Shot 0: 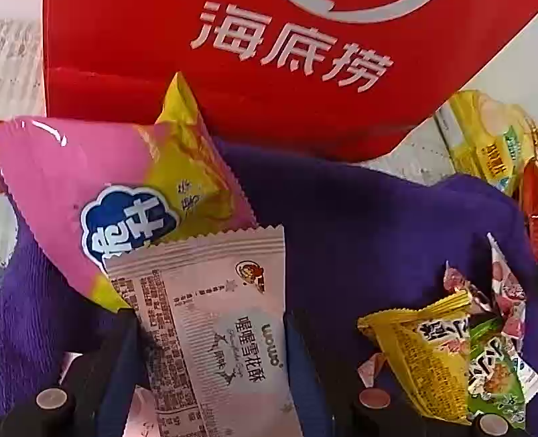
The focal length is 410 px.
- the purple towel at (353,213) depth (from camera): 24.5 centimetres.
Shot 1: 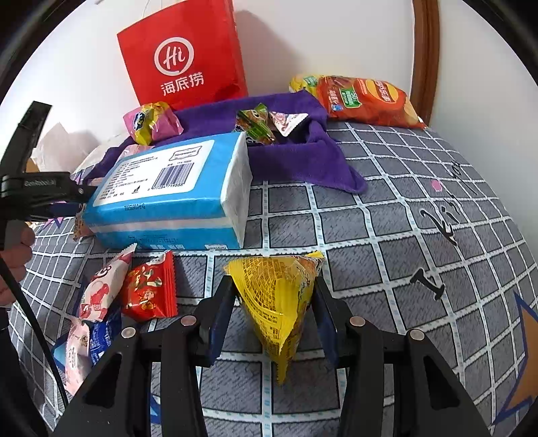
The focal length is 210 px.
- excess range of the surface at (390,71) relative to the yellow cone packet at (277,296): 28.4 centimetres.
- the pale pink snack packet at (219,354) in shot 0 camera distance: 11.4 centimetres.
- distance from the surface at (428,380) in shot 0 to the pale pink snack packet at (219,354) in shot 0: 12.4 centimetres.
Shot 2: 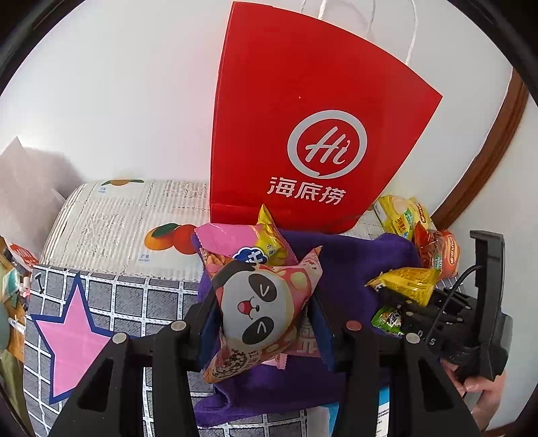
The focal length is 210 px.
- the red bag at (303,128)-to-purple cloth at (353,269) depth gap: 11.8 centimetres.
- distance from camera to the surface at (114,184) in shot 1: 14.4 centimetres.
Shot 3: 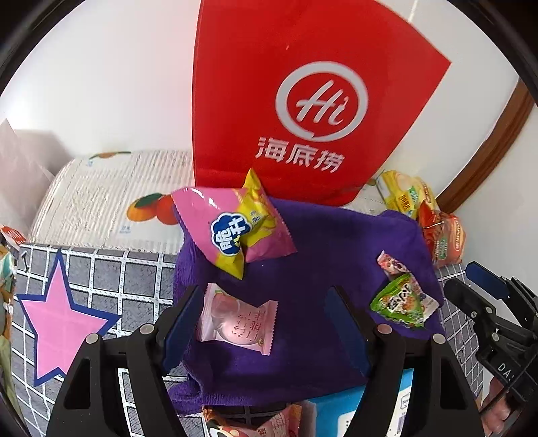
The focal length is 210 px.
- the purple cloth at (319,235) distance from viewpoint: 25.5 centimetres.
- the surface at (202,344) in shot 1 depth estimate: 6.7 centimetres.
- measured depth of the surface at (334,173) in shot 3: 22.9 centimetres.
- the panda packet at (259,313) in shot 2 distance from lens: 8.6 centimetres.
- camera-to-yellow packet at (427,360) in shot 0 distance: 18.9 centimetres.
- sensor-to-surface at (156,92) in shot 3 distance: 20.8 centimetres.
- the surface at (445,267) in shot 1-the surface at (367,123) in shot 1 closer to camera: The surface at (445,267) in shot 1.
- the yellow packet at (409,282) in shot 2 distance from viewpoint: 18.5 centimetres.
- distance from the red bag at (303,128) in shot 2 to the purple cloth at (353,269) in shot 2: 21.5 centimetres.
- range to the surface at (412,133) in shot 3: 29.9 centimetres.
